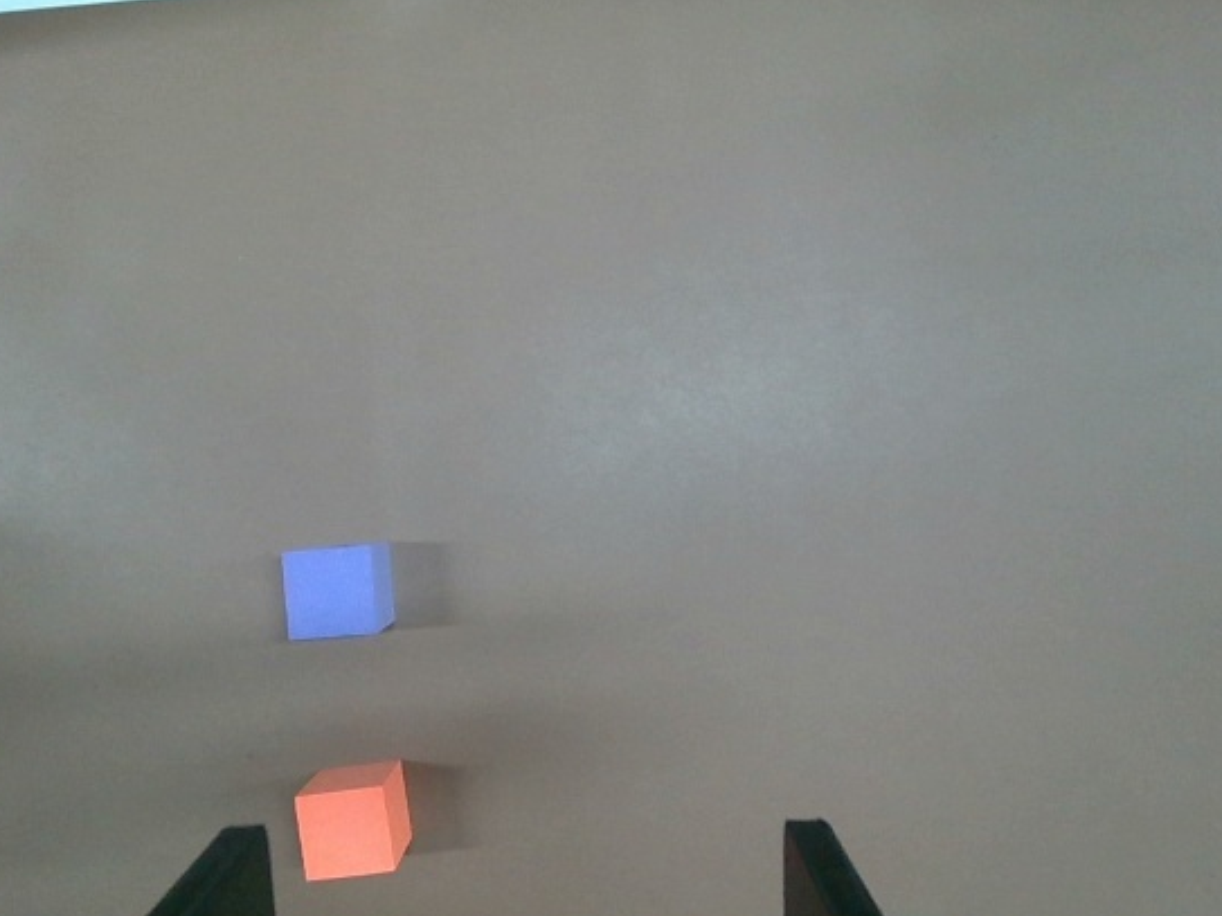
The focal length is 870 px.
Zoomed in at the top of this image and scrolling down, which of the orange block seen at (352, 815) or the blue block seen at (338, 586) comes into view first?
[a] the blue block [b] the orange block
Answer:
a
Turn the image a quarter turn counterclockwise. Which of the blue block seen at (338, 586) or the orange block seen at (352, 815) would then be further right?
[a] the orange block [b] the blue block
Answer:
a
